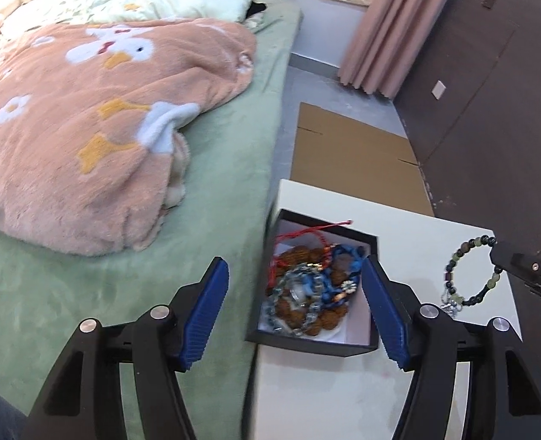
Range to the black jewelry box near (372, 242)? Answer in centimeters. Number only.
25.5
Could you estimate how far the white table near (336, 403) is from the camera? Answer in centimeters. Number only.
20.6
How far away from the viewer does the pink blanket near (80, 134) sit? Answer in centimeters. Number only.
21.1
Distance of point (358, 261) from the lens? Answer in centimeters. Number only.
26.2
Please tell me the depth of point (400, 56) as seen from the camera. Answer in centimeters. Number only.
125.7
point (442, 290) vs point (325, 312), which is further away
point (442, 290)
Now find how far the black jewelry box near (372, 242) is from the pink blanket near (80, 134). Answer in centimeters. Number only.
32.7
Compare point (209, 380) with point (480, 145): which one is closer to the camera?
point (209, 380)
